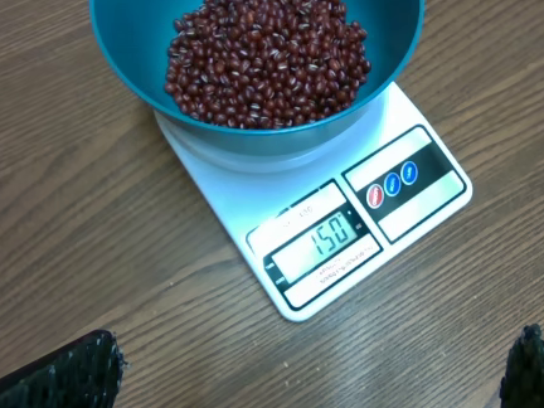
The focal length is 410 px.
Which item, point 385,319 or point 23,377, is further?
point 385,319

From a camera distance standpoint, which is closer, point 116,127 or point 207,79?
point 207,79

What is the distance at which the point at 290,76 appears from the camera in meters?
0.24

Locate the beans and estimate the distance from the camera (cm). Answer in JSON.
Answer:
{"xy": [268, 51], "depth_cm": 24.1}

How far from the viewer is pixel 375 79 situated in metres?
0.24

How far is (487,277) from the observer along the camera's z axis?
25.5 centimetres

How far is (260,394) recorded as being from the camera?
0.24 metres

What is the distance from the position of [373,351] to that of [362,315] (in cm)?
2.3

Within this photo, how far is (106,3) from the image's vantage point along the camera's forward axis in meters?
0.21

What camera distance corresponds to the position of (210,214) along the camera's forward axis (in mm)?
280

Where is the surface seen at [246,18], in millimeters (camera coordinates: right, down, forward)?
(-15, -113, 253)

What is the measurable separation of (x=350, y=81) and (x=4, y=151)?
0.24m

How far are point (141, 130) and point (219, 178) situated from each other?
0.08m

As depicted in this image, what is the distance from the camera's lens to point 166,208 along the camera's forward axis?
0.927ft

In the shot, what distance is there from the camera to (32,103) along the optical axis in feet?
1.03

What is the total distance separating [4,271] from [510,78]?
0.38 m

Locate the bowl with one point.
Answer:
[396, 51]

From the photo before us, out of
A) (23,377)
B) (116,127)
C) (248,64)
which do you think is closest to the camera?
(23,377)

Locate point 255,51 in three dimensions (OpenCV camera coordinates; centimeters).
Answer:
(-0.9, -9.0, 24.3)
